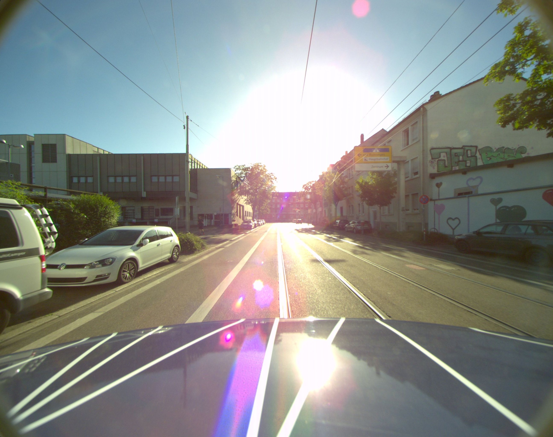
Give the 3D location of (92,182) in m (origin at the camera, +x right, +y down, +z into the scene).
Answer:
(-37.38, -7.74, 39.11)

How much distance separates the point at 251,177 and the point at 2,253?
1431 inches

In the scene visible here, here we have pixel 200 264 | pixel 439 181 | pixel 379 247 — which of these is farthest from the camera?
pixel 439 181

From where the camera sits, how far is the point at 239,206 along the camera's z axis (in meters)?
46.6

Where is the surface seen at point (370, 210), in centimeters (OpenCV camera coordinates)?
(1238, -135, 2601)

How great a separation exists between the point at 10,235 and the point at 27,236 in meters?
0.22

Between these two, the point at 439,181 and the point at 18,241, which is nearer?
the point at 18,241

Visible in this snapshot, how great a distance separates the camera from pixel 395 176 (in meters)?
16.1

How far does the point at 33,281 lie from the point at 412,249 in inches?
540

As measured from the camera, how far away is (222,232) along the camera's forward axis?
23.3m

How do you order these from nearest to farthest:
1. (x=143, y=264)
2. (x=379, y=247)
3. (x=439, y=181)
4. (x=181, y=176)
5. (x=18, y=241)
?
(x=18, y=241) → (x=143, y=264) → (x=379, y=247) → (x=439, y=181) → (x=181, y=176)

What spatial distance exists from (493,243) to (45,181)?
2250 inches

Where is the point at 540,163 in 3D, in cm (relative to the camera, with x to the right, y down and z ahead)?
(1243, -270, 917)

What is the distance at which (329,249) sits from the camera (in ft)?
34.1

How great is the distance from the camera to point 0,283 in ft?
8.81

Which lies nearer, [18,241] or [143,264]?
[18,241]

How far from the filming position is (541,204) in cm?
890

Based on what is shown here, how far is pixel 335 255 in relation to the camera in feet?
28.1

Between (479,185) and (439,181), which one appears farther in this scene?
(439,181)

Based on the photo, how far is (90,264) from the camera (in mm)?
4525

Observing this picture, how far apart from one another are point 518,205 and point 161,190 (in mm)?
41875

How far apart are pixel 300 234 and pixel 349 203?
1672 centimetres

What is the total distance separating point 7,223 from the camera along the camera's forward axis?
2864 mm
